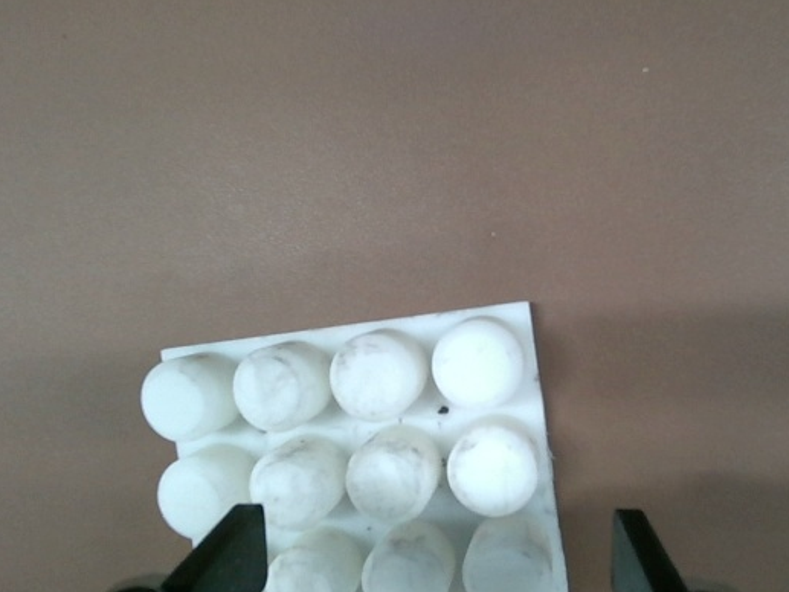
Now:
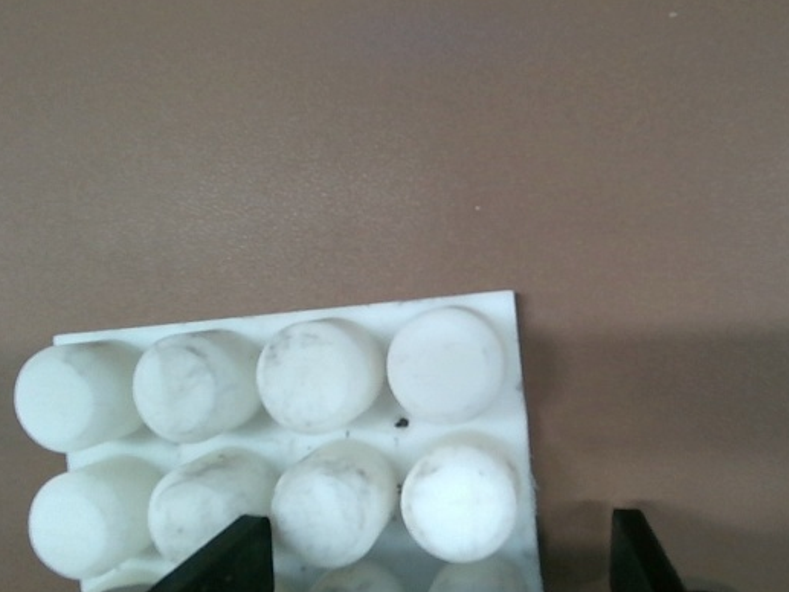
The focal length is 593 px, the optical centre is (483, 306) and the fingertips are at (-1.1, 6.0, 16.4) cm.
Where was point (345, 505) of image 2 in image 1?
[404, 475]
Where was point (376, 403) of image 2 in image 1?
[422, 395]
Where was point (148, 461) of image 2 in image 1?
[241, 447]
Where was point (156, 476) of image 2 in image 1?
[251, 459]
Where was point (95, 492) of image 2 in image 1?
[207, 472]
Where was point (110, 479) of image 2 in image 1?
[217, 462]
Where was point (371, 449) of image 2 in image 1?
[420, 431]
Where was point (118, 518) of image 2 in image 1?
[226, 491]
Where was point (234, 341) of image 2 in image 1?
[308, 350]
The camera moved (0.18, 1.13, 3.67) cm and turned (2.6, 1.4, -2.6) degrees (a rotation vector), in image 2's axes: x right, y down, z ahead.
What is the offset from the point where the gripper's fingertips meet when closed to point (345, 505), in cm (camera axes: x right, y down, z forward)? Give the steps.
Same point in image 1: (404, 475)
Lens distortion: small
Corrected for the turn = (404, 475) rotated by (-2.6, -1.4, 2.6) degrees = (380, 501)
Parallax in x = 380 − 345 = 35 px
Pixels from centre = 380 − 483 = -103 px
Depth = (focal length × move right − pixels from centre × move ahead) / parallax = (593 × 0.18 − (-103) × 3.67) / 35 = (106.74 − (-378.01)) / 35 = 484.75 / 35 = 13.8 cm
Right of the camera = (x − centre x) × depth / focal length = (345 − 483) × 13.8 / 593 = -3.2 cm
Down from the camera = (y − centre y) × depth / focal length = (505 − 306) × 13.8 / 593 = 4.6 cm
From the fingertips = (right, down, depth) − fingertips = (-3.2, 4.6, 13.8) − (-1.1, 6.0, 16.4) = (-2.1, -1.4, -2.6) cm
Between the fingers? maybe
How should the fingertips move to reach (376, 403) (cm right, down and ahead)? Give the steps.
Same point in image 1: (422, 395)
Lens distortion: small
Corrected for the turn = (422, 395) rotated by (-2.6, -1.4, 2.6) degrees = (402, 420)
Parallax in x = 402 − 376 = 26 px
Pixels from centre = 402 − 483 = -81 px
Depth = (focal length × move right − pixels from centre × move ahead) / parallax = (593 × 0.18 − (-81) × 3.67) / 26 = (106.74 − (-297.27)) / 26 = 404.01 / 26 = 15.5 cm
Right of the camera = (x − centre x) × depth / focal length = (376 − 483) × 15.5 / 593 = -2.8 cm
Down from the camera = (y − centre y) × depth / focal length = (403 − 306) × 15.5 / 593 = 2.5 cm
From the fingertips = (right, down, depth) − fingertips = (-2.8, 2.5, 15.5) − (-1.1, 6.0, 16.4) = (-1.7, -3.5, -0.9) cm
Between the fingers? no
